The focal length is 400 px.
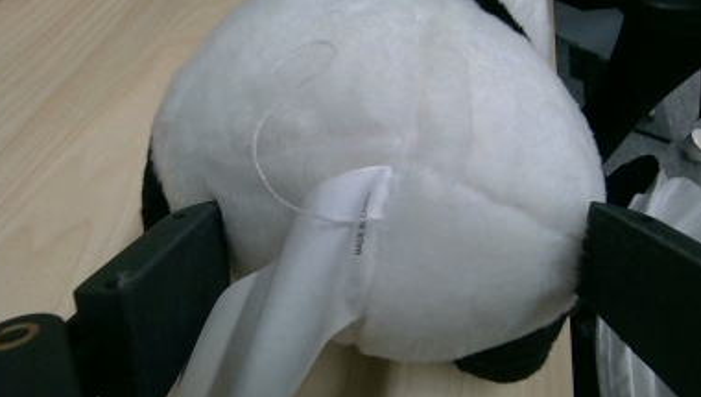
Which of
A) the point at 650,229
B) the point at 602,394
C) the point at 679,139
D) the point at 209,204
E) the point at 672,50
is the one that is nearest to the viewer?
the point at 650,229

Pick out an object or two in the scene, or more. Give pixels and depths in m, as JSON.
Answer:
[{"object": "white label", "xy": [325, 248], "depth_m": 0.074}]

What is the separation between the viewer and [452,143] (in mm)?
77

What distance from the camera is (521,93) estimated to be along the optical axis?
82 millimetres

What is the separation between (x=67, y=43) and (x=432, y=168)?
0.807 ft

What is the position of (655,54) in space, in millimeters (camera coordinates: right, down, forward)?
(288, -136, 361)

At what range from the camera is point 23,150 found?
19.5cm

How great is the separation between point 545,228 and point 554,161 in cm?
1.4

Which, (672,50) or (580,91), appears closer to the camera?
(672,50)

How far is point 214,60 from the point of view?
0.089 metres

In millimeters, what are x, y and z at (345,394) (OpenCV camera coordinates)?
(-2, 81, 167)

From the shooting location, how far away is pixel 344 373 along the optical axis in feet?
0.558

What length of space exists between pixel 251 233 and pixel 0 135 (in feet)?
0.612

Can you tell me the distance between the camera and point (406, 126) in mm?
77

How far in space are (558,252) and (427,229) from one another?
29 mm

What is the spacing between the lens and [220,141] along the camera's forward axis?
0.278 ft

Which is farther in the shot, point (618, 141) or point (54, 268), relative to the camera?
point (618, 141)

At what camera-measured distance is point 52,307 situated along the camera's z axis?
0.543 feet
